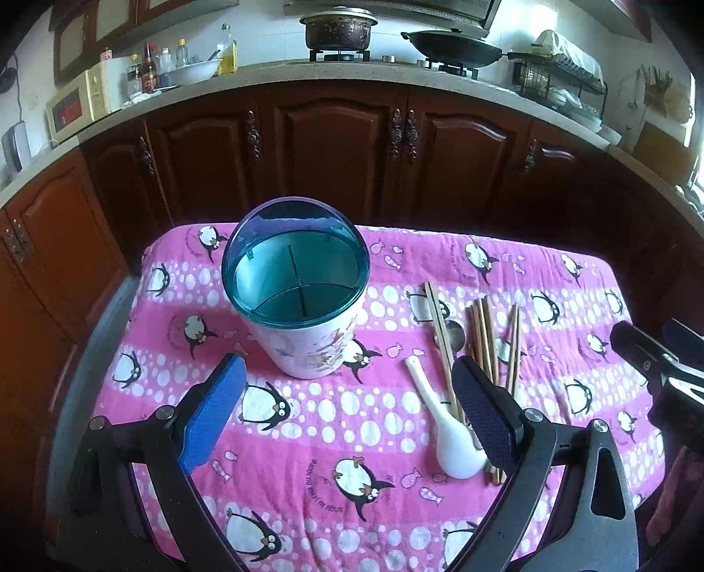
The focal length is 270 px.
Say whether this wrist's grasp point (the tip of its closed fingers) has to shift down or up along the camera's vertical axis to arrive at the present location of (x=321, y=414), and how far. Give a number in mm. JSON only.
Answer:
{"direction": "down", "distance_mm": 87}

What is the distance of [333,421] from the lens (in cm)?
23.6

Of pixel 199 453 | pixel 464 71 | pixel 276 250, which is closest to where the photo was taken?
pixel 199 453

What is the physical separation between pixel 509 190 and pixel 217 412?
954mm

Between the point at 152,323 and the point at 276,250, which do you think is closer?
the point at 276,250

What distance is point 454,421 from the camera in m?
0.229

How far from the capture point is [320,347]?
0.211 metres

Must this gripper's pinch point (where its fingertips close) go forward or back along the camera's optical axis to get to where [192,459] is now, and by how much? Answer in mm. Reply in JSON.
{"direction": "back", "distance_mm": 70}

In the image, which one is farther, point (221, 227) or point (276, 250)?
point (221, 227)

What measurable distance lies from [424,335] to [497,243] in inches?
7.29

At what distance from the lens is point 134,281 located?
102.4 cm

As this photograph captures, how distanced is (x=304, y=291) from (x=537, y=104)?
2.773 feet

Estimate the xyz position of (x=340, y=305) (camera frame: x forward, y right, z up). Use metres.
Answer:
(0.192, -0.006, -0.012)

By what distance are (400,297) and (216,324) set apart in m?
0.232

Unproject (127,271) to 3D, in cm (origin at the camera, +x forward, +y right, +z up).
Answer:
(98.8, -106.2, 7.9)

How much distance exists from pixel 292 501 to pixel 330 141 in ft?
2.529

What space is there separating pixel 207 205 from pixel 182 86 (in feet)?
1.422

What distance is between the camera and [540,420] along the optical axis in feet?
0.205

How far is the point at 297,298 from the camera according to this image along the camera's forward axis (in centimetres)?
22.3

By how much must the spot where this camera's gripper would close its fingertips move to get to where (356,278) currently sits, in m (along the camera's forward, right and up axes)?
(0.085, 0.007, 0.042)

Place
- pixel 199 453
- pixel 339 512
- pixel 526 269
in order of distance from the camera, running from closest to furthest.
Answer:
pixel 199 453, pixel 339 512, pixel 526 269

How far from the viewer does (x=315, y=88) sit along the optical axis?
1.834 ft

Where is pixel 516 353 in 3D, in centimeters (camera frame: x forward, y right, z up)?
(28.6, 21.1, -8.2)

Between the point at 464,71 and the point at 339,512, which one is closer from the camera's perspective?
the point at 339,512

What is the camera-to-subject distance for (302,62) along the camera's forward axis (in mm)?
547

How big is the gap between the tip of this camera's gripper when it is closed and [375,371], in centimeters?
15.6

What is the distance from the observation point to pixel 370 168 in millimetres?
733
